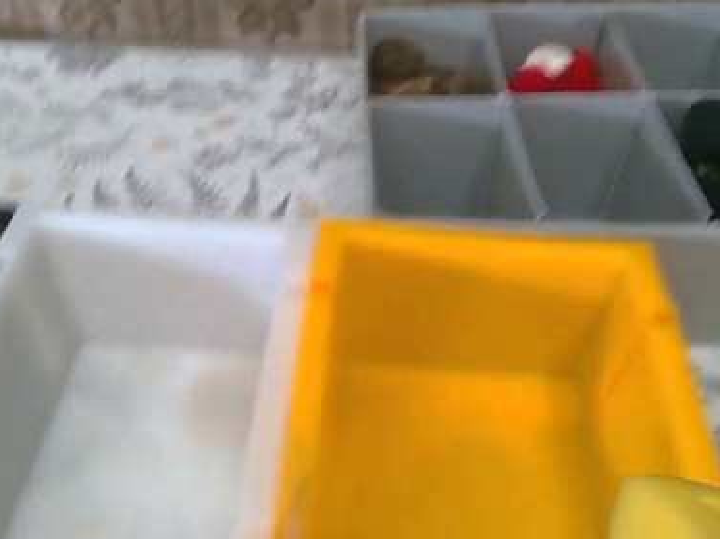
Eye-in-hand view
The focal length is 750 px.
Input: After a vertical flip (top swapped with bottom), which half of the image would the part of the yellow bin seen at [488, 380] be in, left or right?
Output: right
Input: Would cropping away the left half of this picture keep the part of the grey divided tray seen at [591, 158] in view?
Output: yes
